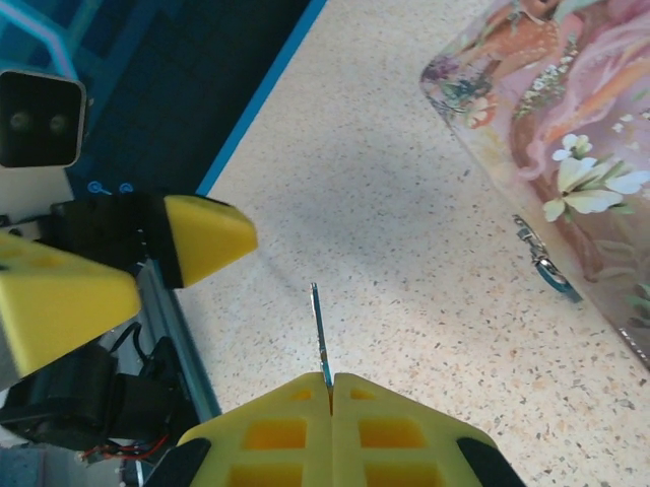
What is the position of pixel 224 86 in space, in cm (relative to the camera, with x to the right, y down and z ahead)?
(-16.2, -25.6, 63.0)

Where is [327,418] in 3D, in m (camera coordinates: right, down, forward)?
(0.000, 0.030, 0.070)

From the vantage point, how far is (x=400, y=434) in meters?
0.073

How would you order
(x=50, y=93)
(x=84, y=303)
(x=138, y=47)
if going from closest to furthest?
(x=84, y=303) → (x=50, y=93) → (x=138, y=47)

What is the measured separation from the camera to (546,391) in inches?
7.91

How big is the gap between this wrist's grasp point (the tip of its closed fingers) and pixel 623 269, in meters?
0.102

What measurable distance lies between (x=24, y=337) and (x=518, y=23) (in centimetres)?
24.0

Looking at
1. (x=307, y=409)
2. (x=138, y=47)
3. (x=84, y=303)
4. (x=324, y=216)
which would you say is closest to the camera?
(x=307, y=409)

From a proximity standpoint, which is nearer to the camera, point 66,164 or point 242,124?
point 66,164

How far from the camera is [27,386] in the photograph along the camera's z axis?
1.095 feet

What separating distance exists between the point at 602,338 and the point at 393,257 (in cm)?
14.5

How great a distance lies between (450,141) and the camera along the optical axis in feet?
1.012

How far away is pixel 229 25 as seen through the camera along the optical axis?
0.595m

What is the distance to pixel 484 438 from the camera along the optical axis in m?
0.063

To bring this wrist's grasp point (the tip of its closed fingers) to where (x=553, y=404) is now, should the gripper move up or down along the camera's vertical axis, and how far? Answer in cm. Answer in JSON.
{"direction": "down", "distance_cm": 4.4}

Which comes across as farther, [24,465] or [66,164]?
[24,465]

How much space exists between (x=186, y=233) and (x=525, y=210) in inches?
6.99

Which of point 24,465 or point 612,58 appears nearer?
point 612,58

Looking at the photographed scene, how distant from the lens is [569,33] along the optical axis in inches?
6.69

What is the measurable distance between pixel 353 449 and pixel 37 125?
0.195 m

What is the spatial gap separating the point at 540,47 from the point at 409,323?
0.577 feet

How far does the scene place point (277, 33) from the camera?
25.03 inches

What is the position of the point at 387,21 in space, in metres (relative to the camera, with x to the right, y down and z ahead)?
(0.067, -0.250, 0.436)

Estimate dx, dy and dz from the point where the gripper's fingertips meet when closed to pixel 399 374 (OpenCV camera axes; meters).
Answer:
(0.047, 0.050, 0.170)

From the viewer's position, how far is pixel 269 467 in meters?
0.059

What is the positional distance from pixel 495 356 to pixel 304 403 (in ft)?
0.599

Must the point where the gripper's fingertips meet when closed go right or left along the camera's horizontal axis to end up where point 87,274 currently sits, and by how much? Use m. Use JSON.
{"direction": "left", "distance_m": 0.078}
